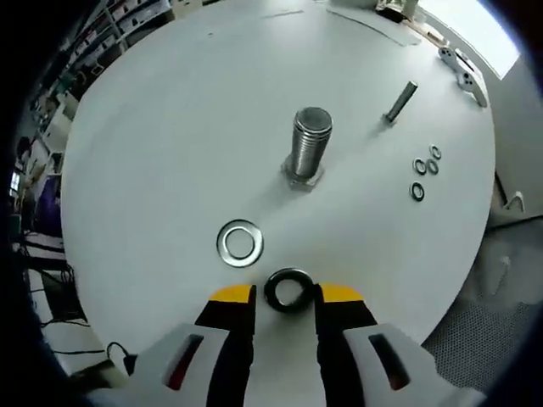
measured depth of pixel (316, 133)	78 millimetres
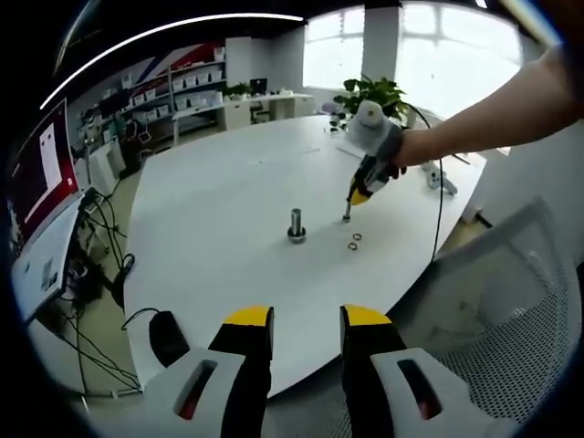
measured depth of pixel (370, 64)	2121 millimetres
